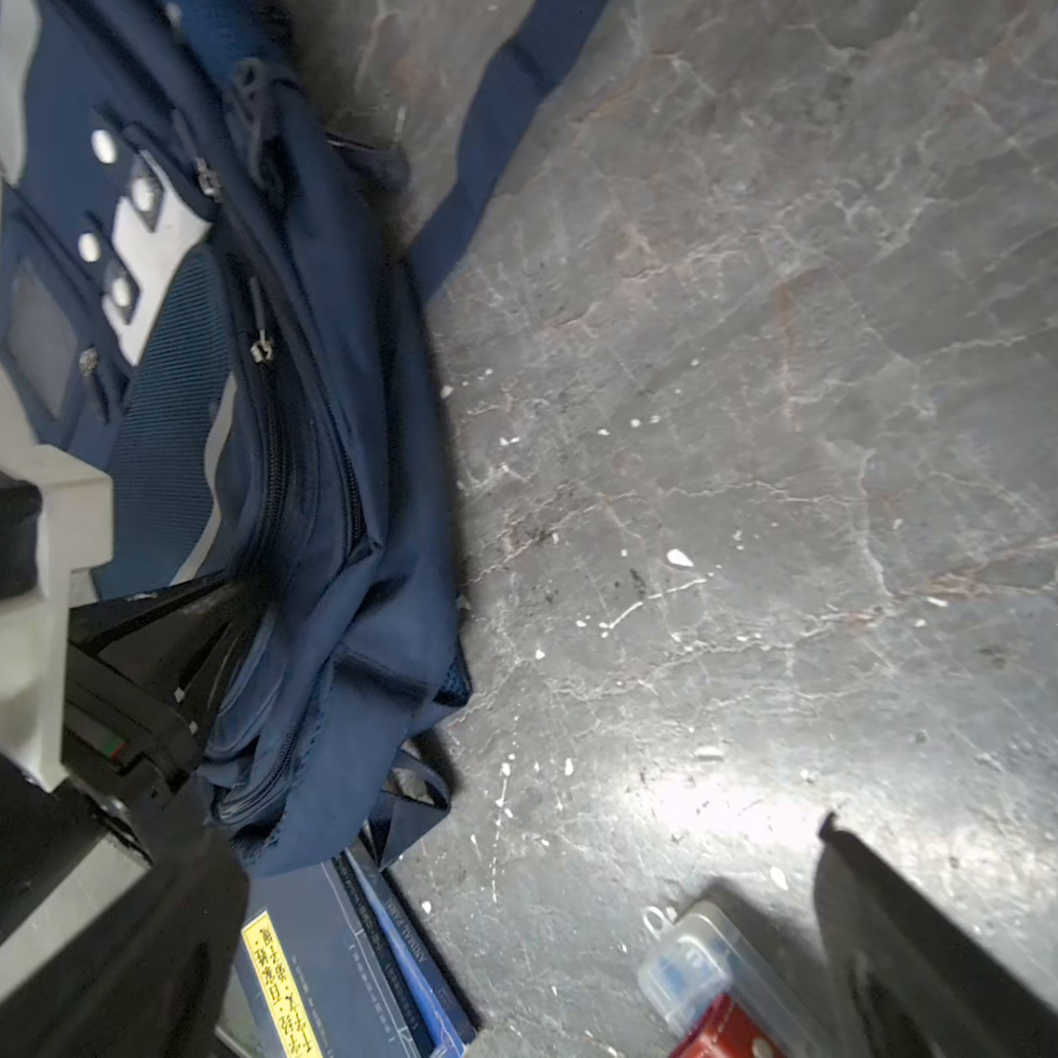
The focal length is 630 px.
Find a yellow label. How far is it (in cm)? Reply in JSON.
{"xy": [263, 951], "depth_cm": 40.6}
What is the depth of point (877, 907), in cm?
7.9
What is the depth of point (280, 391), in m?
0.248
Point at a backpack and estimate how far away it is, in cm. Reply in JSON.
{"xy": [207, 333], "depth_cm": 26.0}
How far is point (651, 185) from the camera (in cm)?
20.6
